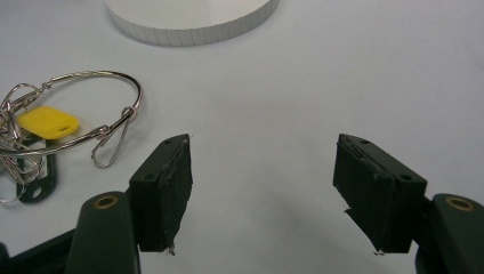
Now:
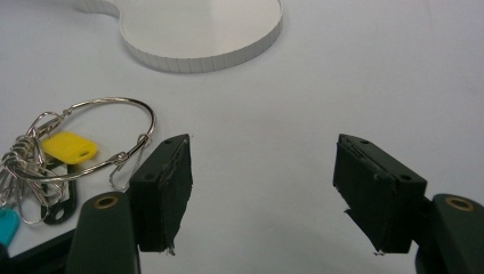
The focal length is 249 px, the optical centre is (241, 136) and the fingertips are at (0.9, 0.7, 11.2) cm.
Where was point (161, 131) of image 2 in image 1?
[148, 106]
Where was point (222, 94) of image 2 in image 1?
[214, 69]
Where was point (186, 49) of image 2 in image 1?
[176, 20]
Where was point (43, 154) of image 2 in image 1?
[19, 129]
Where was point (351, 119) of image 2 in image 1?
[349, 103]
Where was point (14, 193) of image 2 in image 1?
out of view
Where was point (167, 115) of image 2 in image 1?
[155, 90]
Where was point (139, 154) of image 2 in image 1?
[124, 129]
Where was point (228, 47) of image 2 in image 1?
[222, 18]
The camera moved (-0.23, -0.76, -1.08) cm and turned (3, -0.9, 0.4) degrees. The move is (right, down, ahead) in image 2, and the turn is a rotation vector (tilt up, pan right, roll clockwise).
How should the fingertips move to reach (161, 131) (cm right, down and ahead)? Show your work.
Match in image 1: (148, 106)
Lens distortion: small
With the camera's turn undone = (148, 106) rotated by (-3, 0.9, -0.4) degrees = (153, 120)
Parallax in y = 120 − 131 = -11 px
Pixels from centre = 120 − 136 = -16 px
Depth = (focal length × move down − pixels from centre × move ahead) / parallax = (249 × (-0.76) − (-16) × (-1.08)) / (-11) = (-189.24 − 17.28) / (-11) = -206.52 / (-11) = 18.8 cm
Right of the camera = (x − centre x) × depth / focal length = (161 − 241) × 18.8 / 249 = -6.0 cm
Down from the camera = (y − centre y) × depth / focal length = (131 − 136) × 18.8 / 249 = -0.4 cm
Offset = (right, down, depth) − fingertips = (-6.0, -0.4, 18.8) − (0.9, 0.7, 11.2) = (-6.9, -1.1, 7.6) cm
Between the fingers? no
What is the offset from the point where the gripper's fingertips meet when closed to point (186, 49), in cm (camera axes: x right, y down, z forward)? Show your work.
Match in image 1: (176, 20)
Lens distortion: small
With the camera's turn undone = (176, 20) rotated by (-3, 0.9, -0.4) degrees = (181, 36)
Parallax in y = 36 − 49 = -13 px
Pixels from centre = 36 − 136 = -100 px
Depth = (focal length × move down − pixels from centre × move ahead) / parallax = (249 × (-0.76) − (-100) × (-1.08)) / (-13) = (-189.24 − 108) / (-13) = -297.24 / (-13) = 22.9 cm
Right of the camera = (x − centre x) × depth / focal length = (186 − 241) × 22.9 / 249 = -5.1 cm
Down from the camera = (y − centre y) × depth / focal length = (49 − 136) × 22.9 / 249 = -8.0 cm
Offset = (right, down, depth) − fingertips = (-5.1, -8.0, 22.9) − (0.9, 0.7, 11.2) = (-6.0, -8.7, 11.7) cm
Between the fingers? no
